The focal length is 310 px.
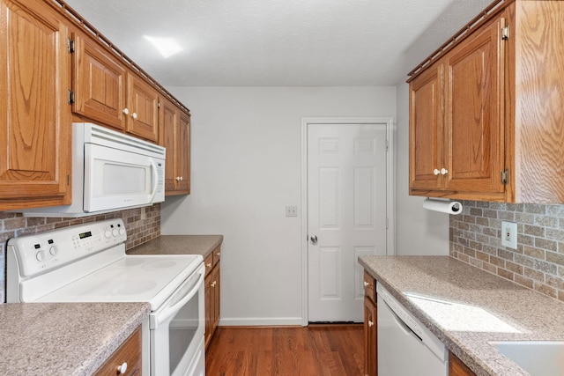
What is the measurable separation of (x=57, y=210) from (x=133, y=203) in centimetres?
41

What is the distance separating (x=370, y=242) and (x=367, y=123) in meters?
1.18

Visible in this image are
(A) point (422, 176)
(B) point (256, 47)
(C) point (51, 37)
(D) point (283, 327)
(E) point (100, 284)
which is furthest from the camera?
(D) point (283, 327)

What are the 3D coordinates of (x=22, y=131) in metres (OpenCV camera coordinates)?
(-0.87, -0.19, 1.04)

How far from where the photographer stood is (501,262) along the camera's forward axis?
5.29 ft

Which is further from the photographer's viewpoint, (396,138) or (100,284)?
(396,138)

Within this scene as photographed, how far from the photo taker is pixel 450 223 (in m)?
2.12

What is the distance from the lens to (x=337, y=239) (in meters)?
3.08

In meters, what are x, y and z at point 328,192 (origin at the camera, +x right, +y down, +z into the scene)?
(0.46, 0.04, 3.07)

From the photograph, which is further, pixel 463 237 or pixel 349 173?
pixel 349 173

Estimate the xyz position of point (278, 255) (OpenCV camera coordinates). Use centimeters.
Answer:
(-3, 67, 304)

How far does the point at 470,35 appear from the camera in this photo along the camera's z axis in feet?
4.56

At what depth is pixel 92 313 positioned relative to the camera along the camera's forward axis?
3.84 ft

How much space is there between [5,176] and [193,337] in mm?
1285

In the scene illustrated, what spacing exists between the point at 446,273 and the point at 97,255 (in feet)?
6.47

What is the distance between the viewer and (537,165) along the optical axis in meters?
1.14

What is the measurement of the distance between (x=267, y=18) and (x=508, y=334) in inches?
72.3

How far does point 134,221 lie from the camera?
2.48 m

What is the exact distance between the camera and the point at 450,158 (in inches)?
60.4

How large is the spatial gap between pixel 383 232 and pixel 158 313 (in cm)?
236

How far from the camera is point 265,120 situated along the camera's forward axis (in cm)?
304

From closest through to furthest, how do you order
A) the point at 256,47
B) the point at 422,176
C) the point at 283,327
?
the point at 422,176, the point at 256,47, the point at 283,327
